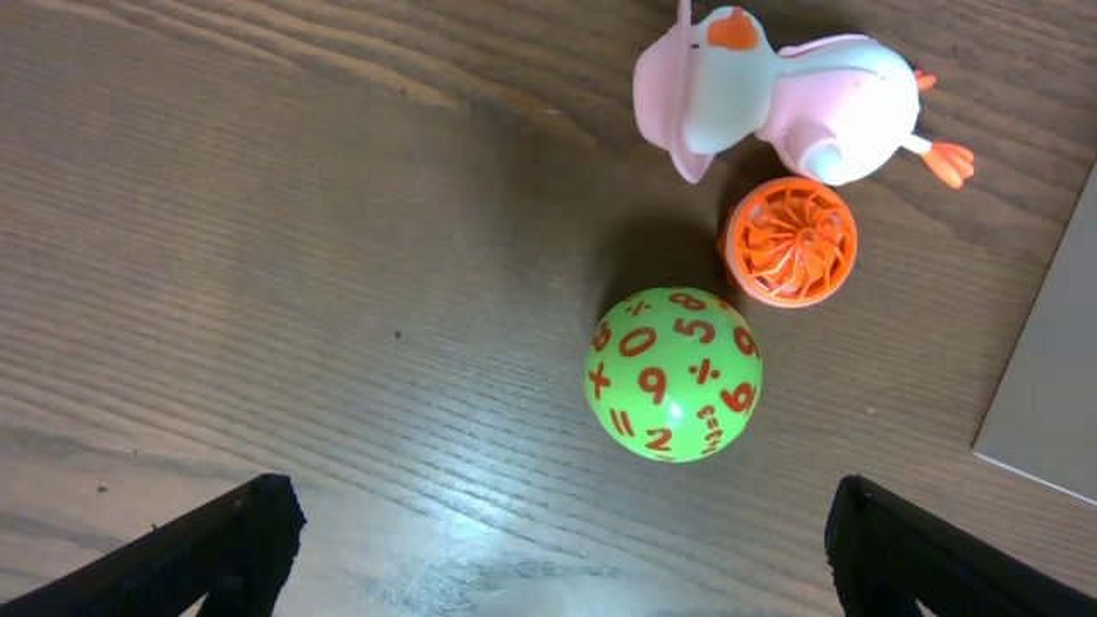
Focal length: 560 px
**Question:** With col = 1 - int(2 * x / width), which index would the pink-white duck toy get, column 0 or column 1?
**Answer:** Column 0.

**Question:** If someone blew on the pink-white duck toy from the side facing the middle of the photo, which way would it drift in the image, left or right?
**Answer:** Right.

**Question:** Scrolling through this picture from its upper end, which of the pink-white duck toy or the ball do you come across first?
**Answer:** The pink-white duck toy.

